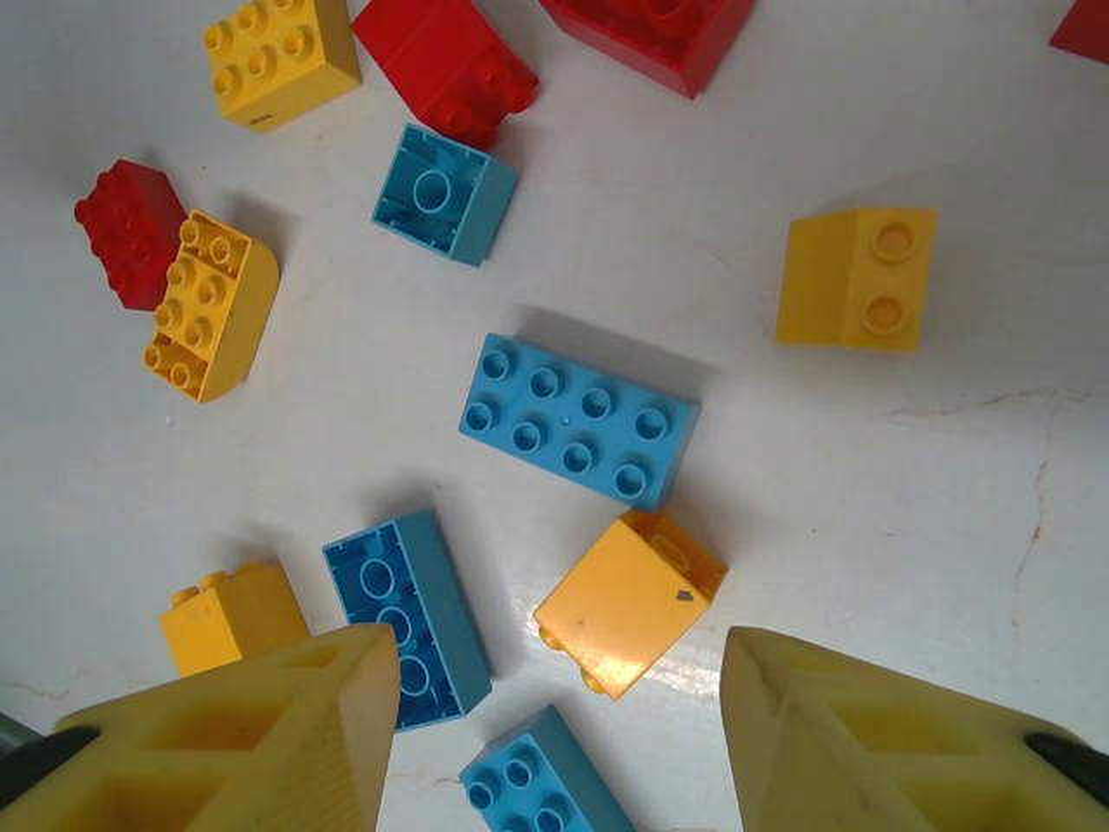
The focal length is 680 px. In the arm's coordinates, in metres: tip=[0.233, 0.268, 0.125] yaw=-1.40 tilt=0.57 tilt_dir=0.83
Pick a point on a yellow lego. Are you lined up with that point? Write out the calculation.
Yellow lego: pixel (645, 581)
Going straight down, the gripper lands at: (701, 523)
Error right in the image ~ -0.009 m
Error up in the image ~ -0.011 m
Image right, in the arm's axes = (cos(yaw), sin(yaw)) = (cos(-1.40), sin(-1.40)) = (0.170, -0.985)
Image up, in the arm's axes = (-sin(yaw), cos(yaw)) = (0.985, 0.170)
Move = error right * image right + error up * image up = -0.009 * (0.170, -0.985) + (-0.011) * (0.985, 0.170) = (-0.012, 0.007) m
Target = tip + move = (0.233, 0.268) + (-0.012, 0.007) = (0.221, 0.275) m
Distance to move = sqrt((-0.012)**2 + 0.007**2) = 0.014 m
Lined up (within 0.02 m)? 0.014 < 0.02, so yes
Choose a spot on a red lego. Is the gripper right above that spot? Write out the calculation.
Red lego: pixel (676, 42)
Going straight down, the gripper lands at: (701, 523)
Error right in the image ~ -0.003 m
Error up in the image ~ 0.128 m
Image right, in the arm's axes = (cos(yaw), sin(yaw)) = (cos(-1.40), sin(-1.40)) = (0.170, -0.985)
Image up, in the arm's axes = (-sin(yaw), cos(yaw)) = (0.985, 0.170)
Move = error right * image right + error up * image up = -0.003 * (0.170, -0.985) + 0.128 * (0.985, 0.170) = (0.126, 0.025) m
Target = tip + move = (0.233, 0.268) + (0.126, 0.025) = (0.359, 0.293) m
Distance to move = sqrt(0.126**2 + 0.025**2) = 0.128 m
Lined up (within 0.02 m)? 0.128 >= 0.02, so no
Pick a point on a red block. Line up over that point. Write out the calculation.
Red block: pixel (132, 215)
Going straight down, the gripper lands at: (701, 523)
Error right in the image ~ -0.204 m
Error up in the image ~ 0.103 m
Image right, in the arm's axes = (cos(yaw), sin(yaw)) = (cos(-1.40), sin(-1.40)) = (0.170, -0.985)
Image up, in the arm's axes = (-sin(yaw), cos(yaw)) = (0.985, 0.170)
Move = error right * image right + error up * image up = -0.204 * (0.170, -0.985) + 0.103 * (0.985, 0.170) = (0.067, 0.218) m
Target = tip + move = (0.233, 0.268) + (0.067, 0.218) = (0.300, 0.486) m
Distance to move = sqrt(0.067**2 + 0.218**2) = 0.228 m
Already lined up (within 0.02 m)? 0.228 >= 0.02, so no
